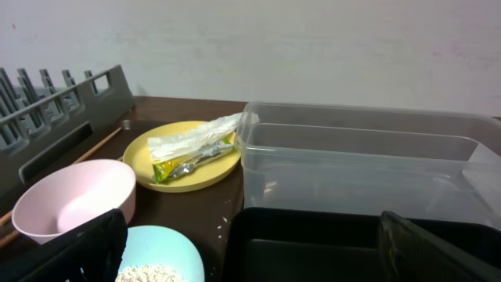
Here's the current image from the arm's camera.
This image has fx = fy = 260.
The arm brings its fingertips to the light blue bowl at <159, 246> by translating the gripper 0.089 m to the left, 0.129 m down and 0.112 m forward.
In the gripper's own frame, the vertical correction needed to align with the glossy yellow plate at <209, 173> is 0.133 m down.
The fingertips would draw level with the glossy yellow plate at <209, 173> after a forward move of 0.254 m.
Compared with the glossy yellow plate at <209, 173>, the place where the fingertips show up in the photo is lower.
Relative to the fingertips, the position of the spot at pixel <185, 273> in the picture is lower.
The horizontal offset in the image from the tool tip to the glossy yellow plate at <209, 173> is 0.060 m to the left.
